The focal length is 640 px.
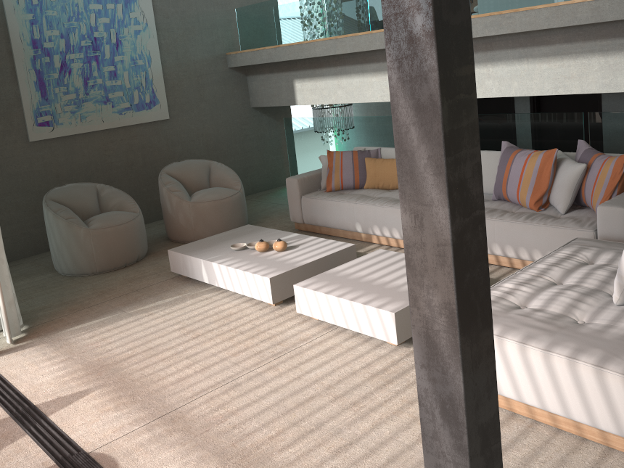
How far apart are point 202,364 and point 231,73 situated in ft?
17.5

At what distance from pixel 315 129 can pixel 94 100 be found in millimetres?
2923

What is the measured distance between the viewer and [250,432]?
3.23 metres

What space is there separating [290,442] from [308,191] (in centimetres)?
380

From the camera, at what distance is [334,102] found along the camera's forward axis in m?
7.53

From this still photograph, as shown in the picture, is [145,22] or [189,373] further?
[145,22]

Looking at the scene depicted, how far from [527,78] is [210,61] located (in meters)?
4.22

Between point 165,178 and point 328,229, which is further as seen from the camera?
point 165,178

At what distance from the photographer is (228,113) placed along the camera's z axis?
27.9 ft

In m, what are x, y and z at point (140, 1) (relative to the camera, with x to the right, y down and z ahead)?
(-2.05, -2.77, 7.40)

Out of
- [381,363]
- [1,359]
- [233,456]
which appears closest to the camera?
[233,456]

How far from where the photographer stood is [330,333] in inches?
167

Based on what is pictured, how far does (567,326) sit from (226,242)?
3.30 m

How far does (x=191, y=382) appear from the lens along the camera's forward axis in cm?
380

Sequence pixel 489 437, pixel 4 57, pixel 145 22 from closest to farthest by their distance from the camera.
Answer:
pixel 489 437 → pixel 4 57 → pixel 145 22

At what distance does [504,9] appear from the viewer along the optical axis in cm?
556

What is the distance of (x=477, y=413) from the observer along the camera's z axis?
1.39m

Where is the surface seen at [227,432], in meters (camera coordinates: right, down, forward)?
(-0.42, 0.97, 3.26)

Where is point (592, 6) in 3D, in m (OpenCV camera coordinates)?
(2.16, -1.74, 4.82)

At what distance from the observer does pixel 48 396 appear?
3831mm

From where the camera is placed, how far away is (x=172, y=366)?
4034 mm

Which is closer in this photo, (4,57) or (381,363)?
(381,363)

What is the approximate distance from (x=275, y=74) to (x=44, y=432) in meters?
5.73
